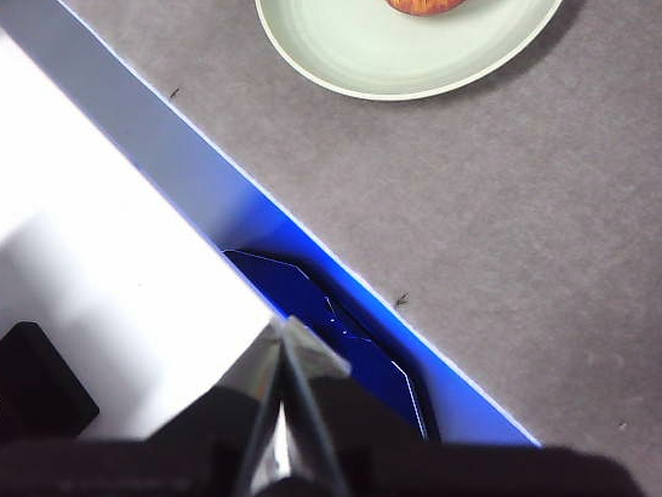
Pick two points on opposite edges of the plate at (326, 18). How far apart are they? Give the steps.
True size ≈ 17.5 cm
Opposite edges: (261, 20), (547, 20)
Apparent size = 547 - 261 = 286 px
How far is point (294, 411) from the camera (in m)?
0.106
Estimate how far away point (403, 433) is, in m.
0.082
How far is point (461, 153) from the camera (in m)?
0.333
